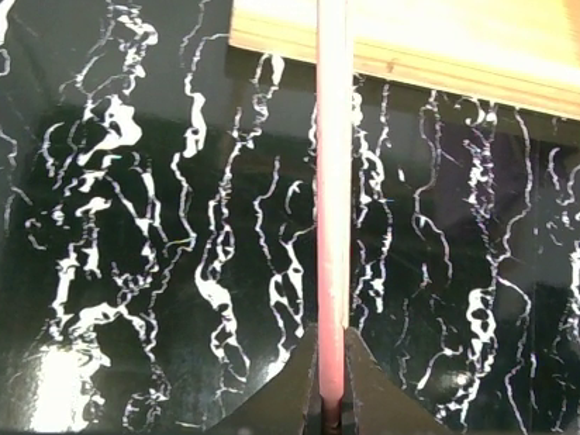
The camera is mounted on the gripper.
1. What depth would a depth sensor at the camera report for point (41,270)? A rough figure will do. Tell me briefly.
Looks like 0.39 meters.
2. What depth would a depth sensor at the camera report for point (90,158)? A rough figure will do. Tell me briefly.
Looks like 0.41 meters.
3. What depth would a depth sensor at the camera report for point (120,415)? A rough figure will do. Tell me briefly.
Looks like 0.37 meters.
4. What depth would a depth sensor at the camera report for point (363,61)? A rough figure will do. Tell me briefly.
Looks like 0.45 meters.
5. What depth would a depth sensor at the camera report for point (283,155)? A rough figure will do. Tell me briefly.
Looks like 0.44 meters.
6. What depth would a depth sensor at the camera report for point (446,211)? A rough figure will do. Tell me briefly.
Looks like 0.46 meters.
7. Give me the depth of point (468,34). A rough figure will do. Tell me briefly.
Around 0.50 meters.
